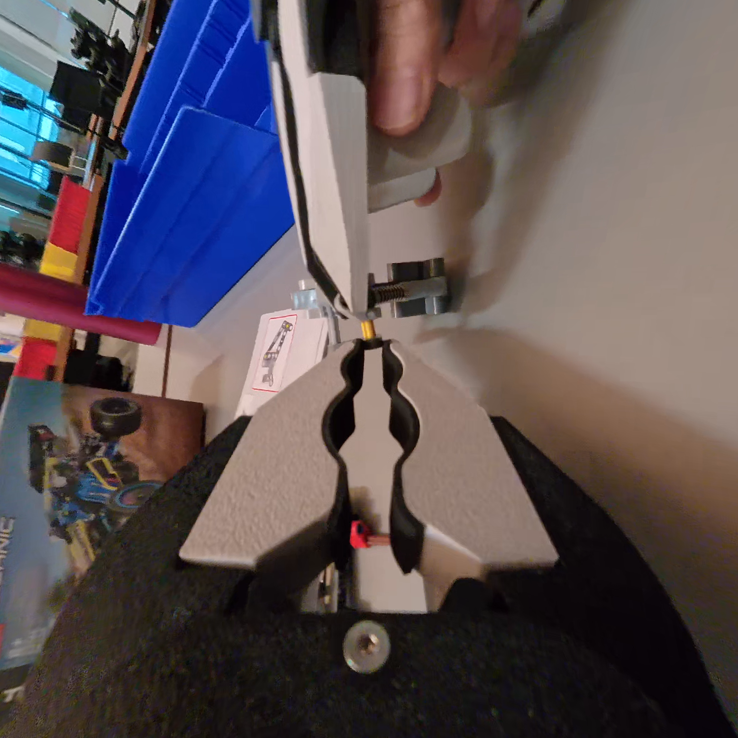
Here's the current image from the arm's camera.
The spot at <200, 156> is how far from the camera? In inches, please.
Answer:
Estimated at 9.6 inches.
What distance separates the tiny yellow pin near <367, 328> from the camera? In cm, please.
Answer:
The tiny yellow pin near <367, 328> sits about 14.4 centimetres away.
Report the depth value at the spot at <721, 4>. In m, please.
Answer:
0.127 metres.
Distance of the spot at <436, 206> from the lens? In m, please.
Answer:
Estimated at 0.203 metres.
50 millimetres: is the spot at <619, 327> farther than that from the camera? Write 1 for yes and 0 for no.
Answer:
1
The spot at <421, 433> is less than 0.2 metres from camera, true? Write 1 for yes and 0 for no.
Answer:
1
